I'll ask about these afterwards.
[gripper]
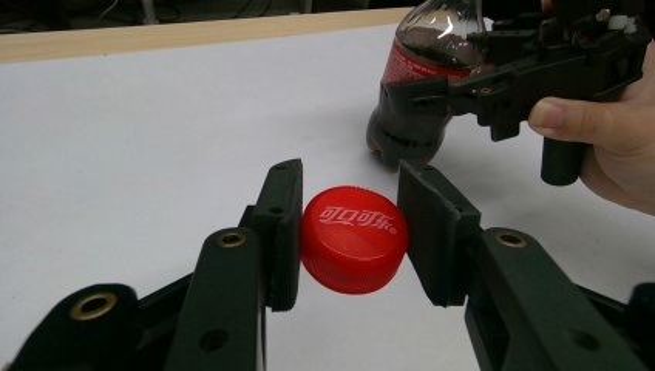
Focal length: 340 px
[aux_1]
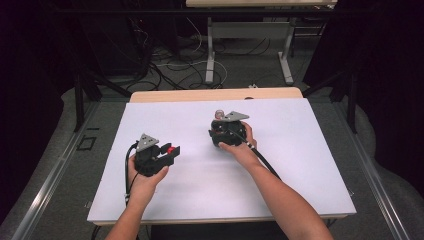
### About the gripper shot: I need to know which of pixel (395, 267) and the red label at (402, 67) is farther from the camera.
the red label at (402, 67)

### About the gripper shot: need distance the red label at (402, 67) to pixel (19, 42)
366 mm

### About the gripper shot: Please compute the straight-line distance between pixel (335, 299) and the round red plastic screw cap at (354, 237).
139 mm

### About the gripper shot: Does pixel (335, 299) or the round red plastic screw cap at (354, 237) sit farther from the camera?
pixel (335, 299)

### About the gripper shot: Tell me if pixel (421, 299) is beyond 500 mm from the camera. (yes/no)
no

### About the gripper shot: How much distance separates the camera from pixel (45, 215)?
220 mm

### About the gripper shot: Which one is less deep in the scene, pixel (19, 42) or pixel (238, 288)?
pixel (238, 288)

